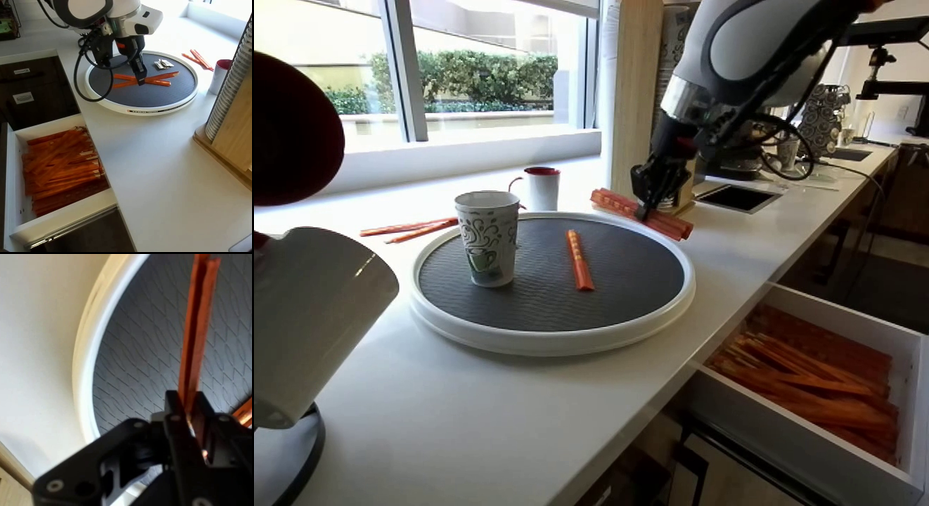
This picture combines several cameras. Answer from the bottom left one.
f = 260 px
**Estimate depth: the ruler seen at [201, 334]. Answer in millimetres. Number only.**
134

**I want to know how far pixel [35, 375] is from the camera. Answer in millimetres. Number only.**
248

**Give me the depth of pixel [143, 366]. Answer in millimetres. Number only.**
225

